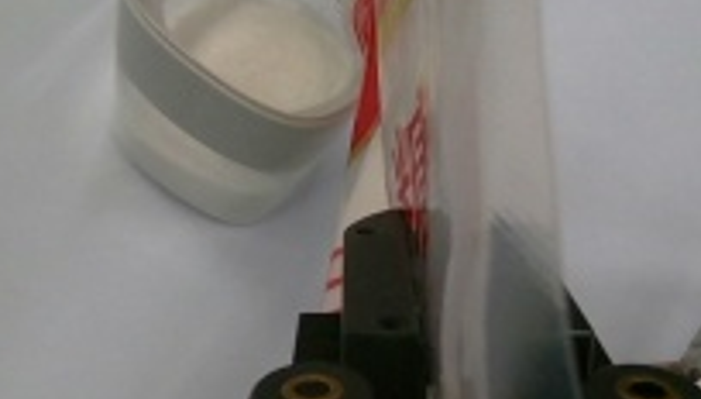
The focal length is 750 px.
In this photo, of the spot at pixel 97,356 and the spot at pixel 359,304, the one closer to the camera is the spot at pixel 359,304.
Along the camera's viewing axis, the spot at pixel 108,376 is 10.1 in out.
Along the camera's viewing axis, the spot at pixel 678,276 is 13.5 in out.
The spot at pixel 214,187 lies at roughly 9.8 in from the camera.
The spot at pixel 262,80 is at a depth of 10.0 in.
